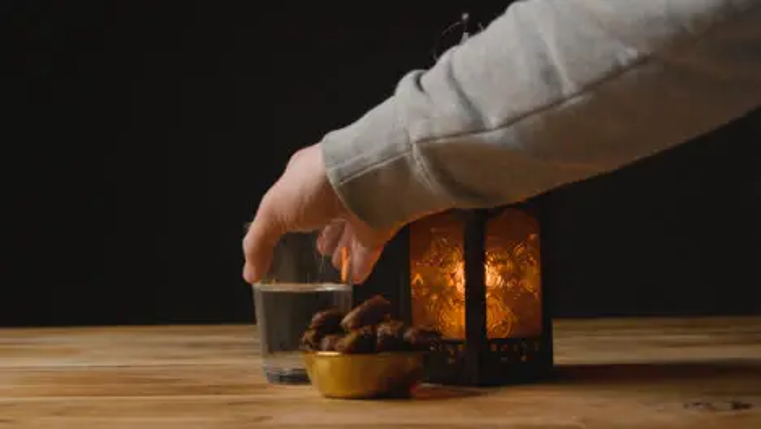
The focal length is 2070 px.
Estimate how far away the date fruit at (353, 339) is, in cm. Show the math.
Endpoints: (335, 344), (376, 344)
Real span ~ 3.2 cm
Span in pixels = 376 - 335 = 41 px
Distance from the camera = focal length * real span / span in pixels = 2070 * 3.2 / 41 = 161.6 cm
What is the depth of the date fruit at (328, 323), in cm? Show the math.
Endpoints: (307, 329), (342, 329)
Real span ~ 2.9 cm
Span in pixels = 342 - 307 = 35 px
Distance from the camera = focal length * real span / span in pixels = 2070 * 2.9 / 35 = 171.5 cm
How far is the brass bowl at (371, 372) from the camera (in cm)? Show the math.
Endpoints: (308, 375), (421, 375)
Real span ~ 9.0 cm
Span in pixels = 421 - 308 = 113 px
Distance from the camera = focal length * real span / span in pixels = 2070 * 9.0 / 113 = 164.9 cm
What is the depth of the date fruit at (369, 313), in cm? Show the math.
Endpoints: (341, 325), (390, 303)
Real span ~ 4.3 cm
Span in pixels = sqrt((390 - 341)**2 + (325 - 303)**2) = 54 px
Distance from the camera = focal length * real span / span in pixels = 2070 * 4.3 / 54 = 164.8 cm
